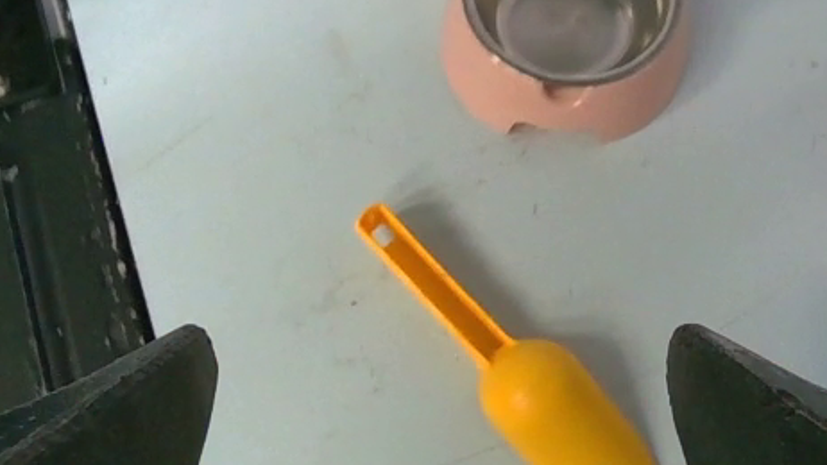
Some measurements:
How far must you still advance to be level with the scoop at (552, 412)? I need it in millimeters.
110 millimetres.
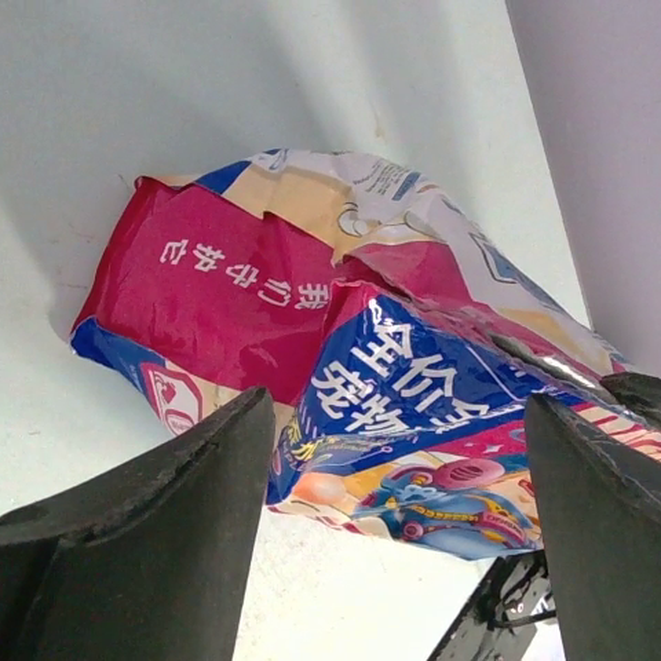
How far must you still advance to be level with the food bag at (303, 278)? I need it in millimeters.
120 millimetres.
